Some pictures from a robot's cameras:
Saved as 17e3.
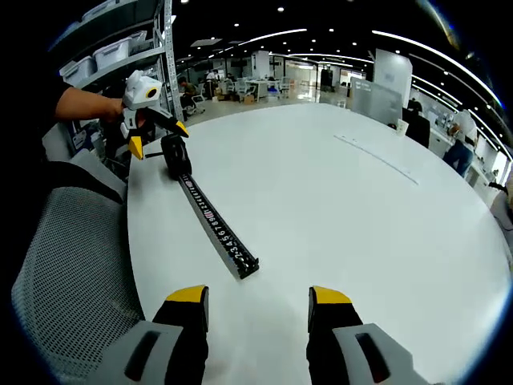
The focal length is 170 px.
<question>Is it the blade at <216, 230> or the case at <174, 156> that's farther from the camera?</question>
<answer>the case</answer>
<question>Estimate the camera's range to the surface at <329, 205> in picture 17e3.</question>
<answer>approx. 24.7 centimetres</answer>
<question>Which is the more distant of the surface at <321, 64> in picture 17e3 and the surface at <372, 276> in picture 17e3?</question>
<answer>the surface at <321, 64> in picture 17e3</answer>
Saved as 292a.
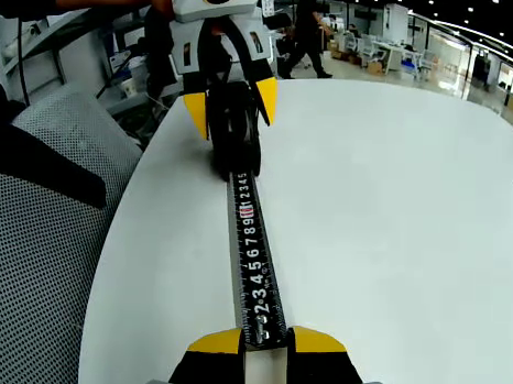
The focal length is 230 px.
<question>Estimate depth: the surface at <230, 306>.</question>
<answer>approx. 13.7 centimetres</answer>
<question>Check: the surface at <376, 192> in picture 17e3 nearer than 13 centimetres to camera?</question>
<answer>no</answer>
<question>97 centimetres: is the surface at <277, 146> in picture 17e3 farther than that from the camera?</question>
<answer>no</answer>
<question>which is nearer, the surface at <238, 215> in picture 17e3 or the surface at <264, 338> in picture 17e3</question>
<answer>the surface at <264, 338> in picture 17e3</answer>
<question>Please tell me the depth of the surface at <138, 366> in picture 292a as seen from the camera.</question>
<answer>approx. 10.5 centimetres</answer>
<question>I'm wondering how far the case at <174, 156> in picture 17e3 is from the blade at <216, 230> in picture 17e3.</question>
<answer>approx. 19.3 centimetres</answer>
